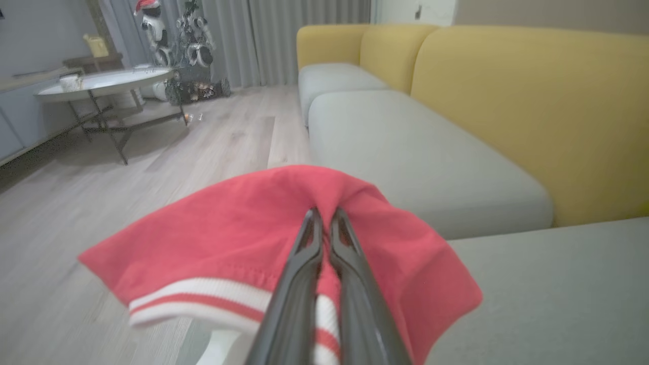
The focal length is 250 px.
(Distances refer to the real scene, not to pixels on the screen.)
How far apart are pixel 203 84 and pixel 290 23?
1.29m

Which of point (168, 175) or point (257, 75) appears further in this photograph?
point (257, 75)

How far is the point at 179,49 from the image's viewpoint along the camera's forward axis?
8.859 ft

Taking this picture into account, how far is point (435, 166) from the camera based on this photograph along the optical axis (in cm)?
66.6

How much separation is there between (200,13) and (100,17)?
0.91 m

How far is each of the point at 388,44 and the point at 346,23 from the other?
173.9cm

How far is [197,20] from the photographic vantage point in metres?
2.55

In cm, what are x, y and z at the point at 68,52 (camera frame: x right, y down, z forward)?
(-221.7, -122.9, 201.3)

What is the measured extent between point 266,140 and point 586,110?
5.256 ft

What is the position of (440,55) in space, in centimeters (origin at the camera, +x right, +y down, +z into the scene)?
(54.0, -64.1, 113.1)

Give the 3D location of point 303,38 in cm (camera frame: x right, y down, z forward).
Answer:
(-19.4, -149.3, 235.7)

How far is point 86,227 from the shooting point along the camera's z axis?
1.05m

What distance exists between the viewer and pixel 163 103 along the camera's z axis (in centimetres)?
266.3

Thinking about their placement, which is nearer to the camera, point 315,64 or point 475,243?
point 475,243

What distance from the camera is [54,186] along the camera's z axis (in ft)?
4.34

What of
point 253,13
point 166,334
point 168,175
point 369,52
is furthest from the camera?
point 253,13

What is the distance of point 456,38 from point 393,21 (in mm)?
1616

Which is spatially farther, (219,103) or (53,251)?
(219,103)

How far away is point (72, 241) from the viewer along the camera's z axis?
97.8cm

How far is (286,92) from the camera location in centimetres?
295.4

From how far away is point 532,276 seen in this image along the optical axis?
359 mm

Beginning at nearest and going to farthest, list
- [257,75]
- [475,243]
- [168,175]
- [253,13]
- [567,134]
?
[475,243]
[567,134]
[168,175]
[253,13]
[257,75]

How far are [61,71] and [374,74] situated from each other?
2.35 m
